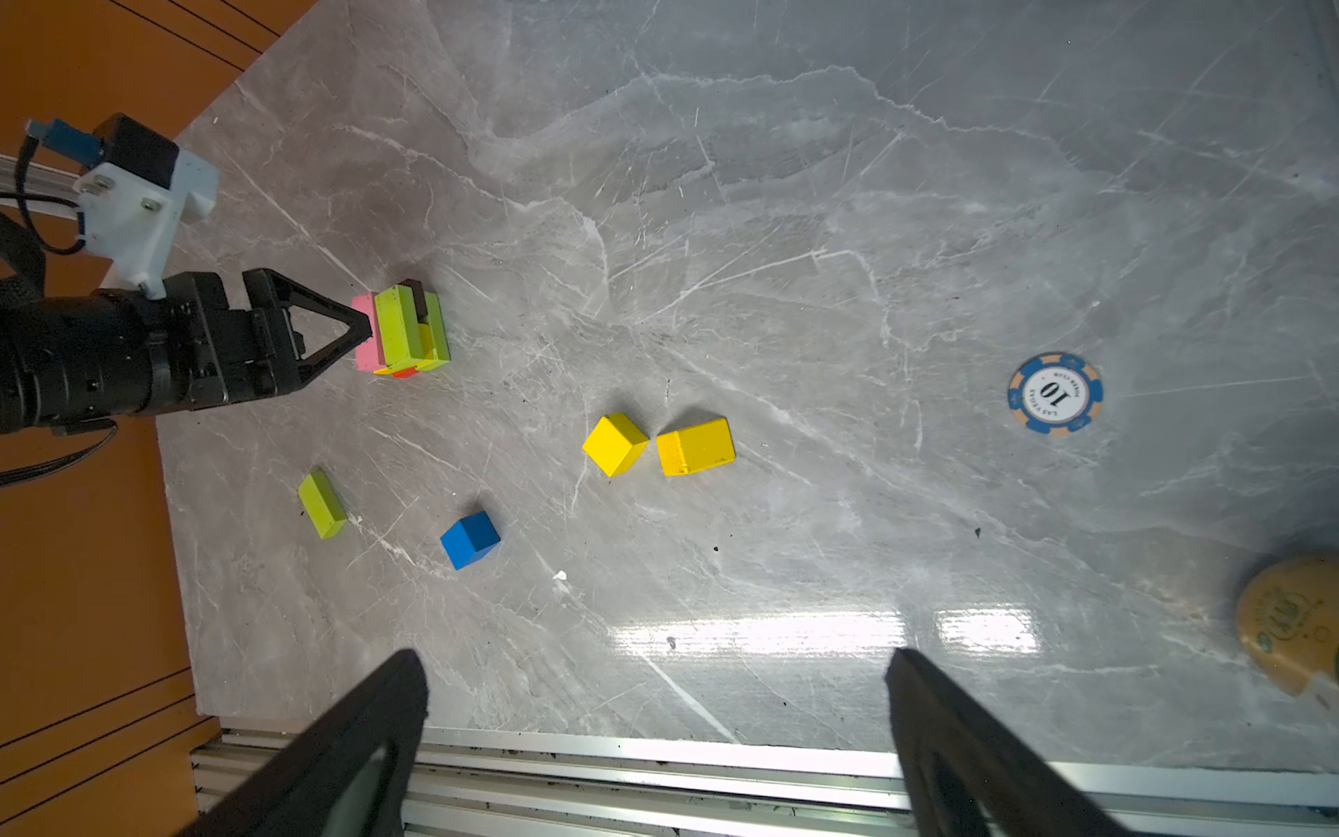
### The yellow cube located at 616,443 less wide than 2cm?
Options: No | Yes
No

### What is the Euclidean distance between the blue cube located at 471,538 and the blue poker chip located at 1057,385?
Options: 40.6cm | 57.8cm
40.6cm

### Is the blue cube located at 471,538 nearer to the camera than the yellow cube located at 616,443, or the other way round?
Options: the blue cube | the yellow cube
the yellow cube

